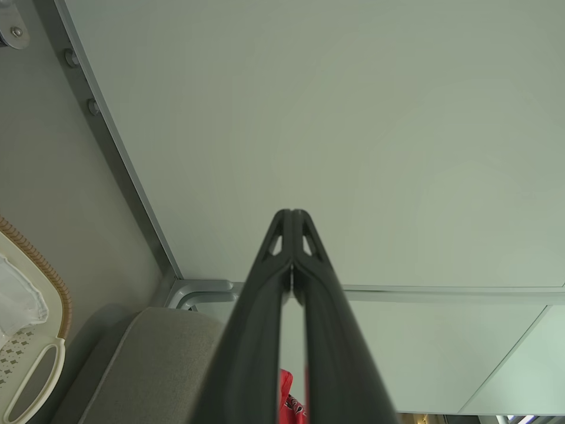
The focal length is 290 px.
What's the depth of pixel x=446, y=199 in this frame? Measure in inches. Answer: 24.6 inches
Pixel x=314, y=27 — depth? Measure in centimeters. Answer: 46.2 centimeters
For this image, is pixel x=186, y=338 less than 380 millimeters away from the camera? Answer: no
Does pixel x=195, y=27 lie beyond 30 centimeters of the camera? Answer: yes
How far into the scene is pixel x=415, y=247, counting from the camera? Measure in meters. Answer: 0.721 meters
